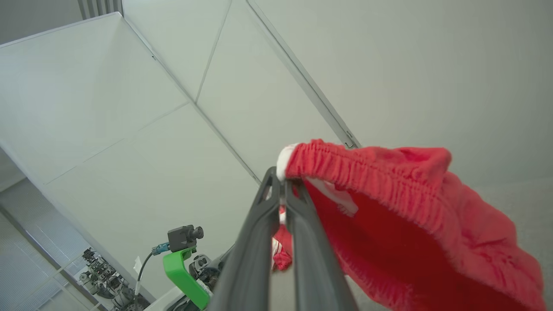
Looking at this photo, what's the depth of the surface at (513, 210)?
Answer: around 297 millimeters
